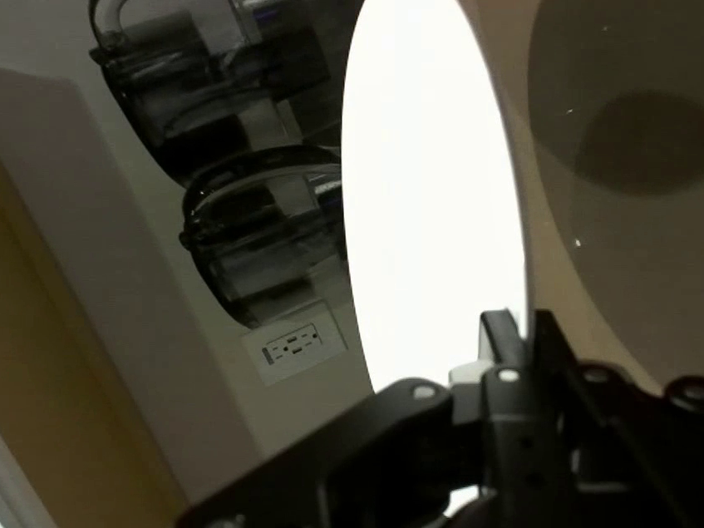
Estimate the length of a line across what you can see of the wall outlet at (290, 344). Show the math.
Actual size ≈ 12.0 cm
Endpoints: (253, 360), (336, 325)
Apparent size = sqrt((336 - 253)^2 + (360 - 325)^2) = 90 px
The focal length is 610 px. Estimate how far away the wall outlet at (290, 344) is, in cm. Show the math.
Distance from the camera = focal length * actual size / apparent size = 610 * 12.0 / 90 = 81.3 cm
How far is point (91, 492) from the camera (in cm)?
61.7
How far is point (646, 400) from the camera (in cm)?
12.5
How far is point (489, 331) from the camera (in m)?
0.16
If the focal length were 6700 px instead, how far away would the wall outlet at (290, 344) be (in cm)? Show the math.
Distance from the camera = focal length * actual size / apparent size = 6700 * 12.0 / 90 = 893.3 cm
